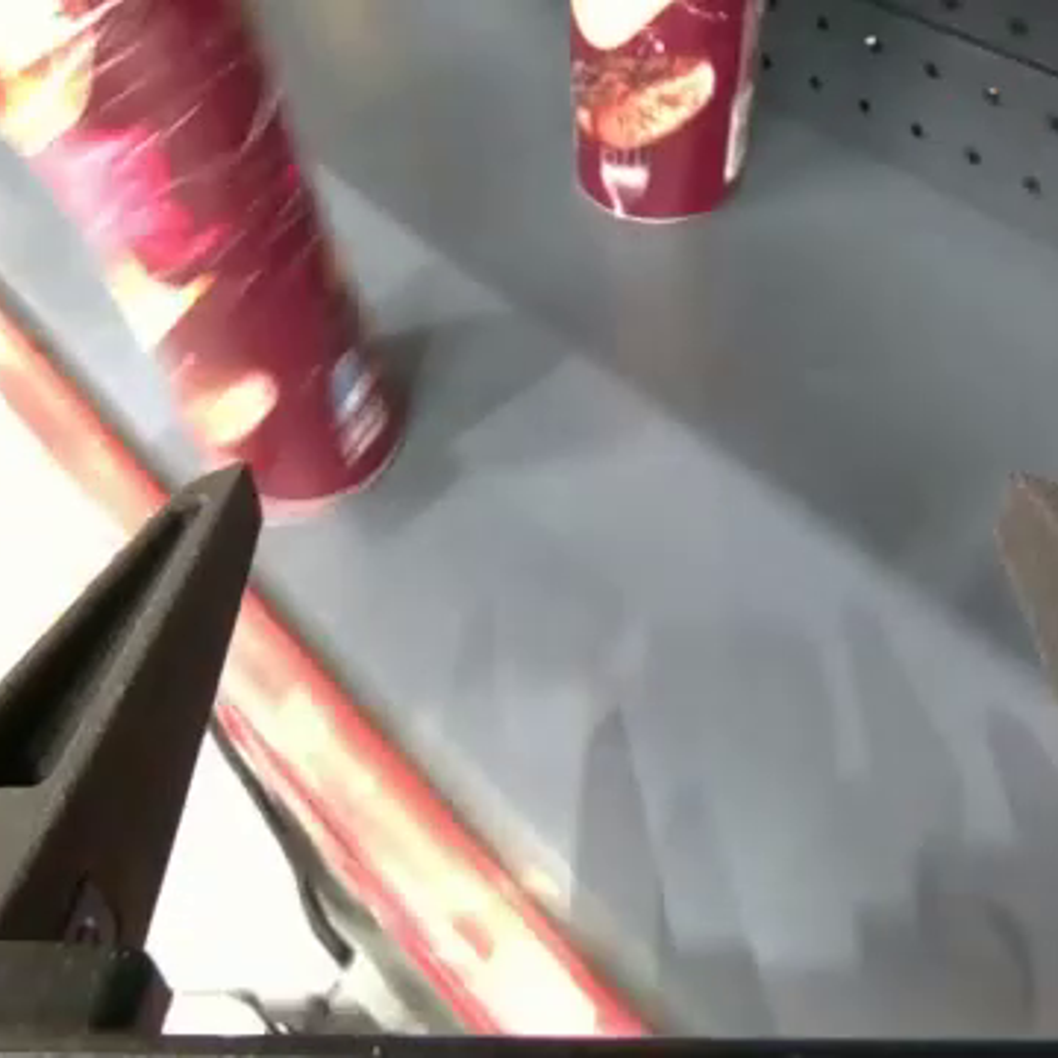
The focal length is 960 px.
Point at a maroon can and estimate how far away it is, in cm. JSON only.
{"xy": [659, 48], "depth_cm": 33.5}
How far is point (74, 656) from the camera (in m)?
0.09
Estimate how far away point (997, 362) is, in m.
0.34
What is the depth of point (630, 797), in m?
0.26
